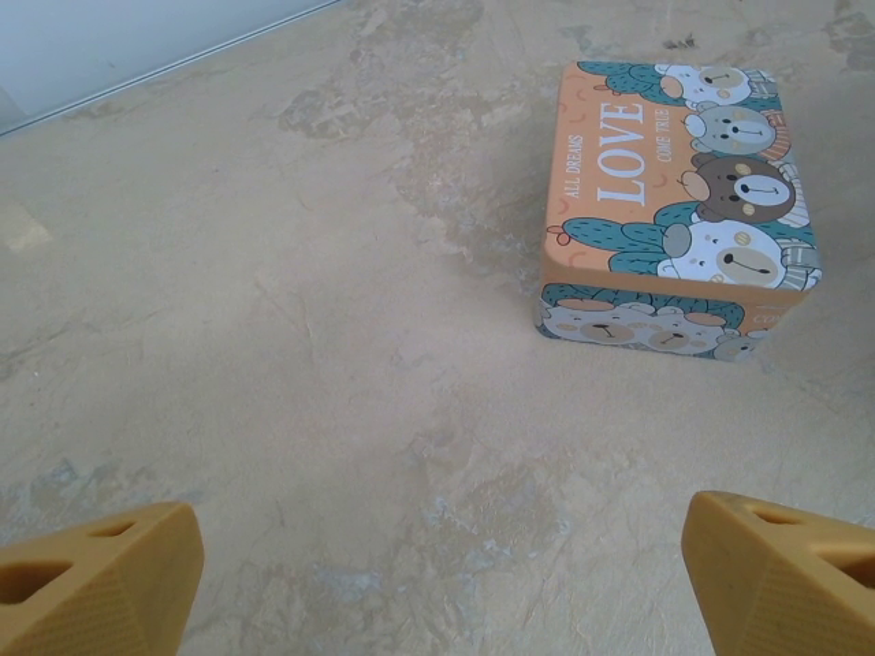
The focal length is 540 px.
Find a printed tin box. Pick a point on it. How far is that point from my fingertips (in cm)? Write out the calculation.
Where the fingertips would meet: at (436, 519), depth ≈ 9.4 cm
Printed tin box: at (681, 246), depth ≈ 26.0 cm
Forward = object depth − fingertip depth = 26.0 − 9.4 = 16.6 cm
Right of the fingertips ≈ 12.1 cm
Down from the fingertips ≈ -7.2 cm
Total distance = √(forward² + right² + down²) = √(16.6² + 12.1² + (-7.2)²) = 21.8 cm
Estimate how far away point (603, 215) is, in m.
0.274
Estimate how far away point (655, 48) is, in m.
0.472
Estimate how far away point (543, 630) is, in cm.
24.0
